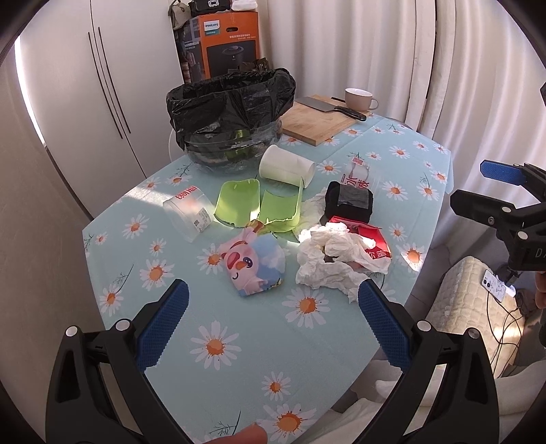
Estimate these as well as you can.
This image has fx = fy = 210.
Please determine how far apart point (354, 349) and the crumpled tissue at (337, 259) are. approx. 5 inches
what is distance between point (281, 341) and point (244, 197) approx. 10 inches
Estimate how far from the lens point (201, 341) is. approx. 9 inches
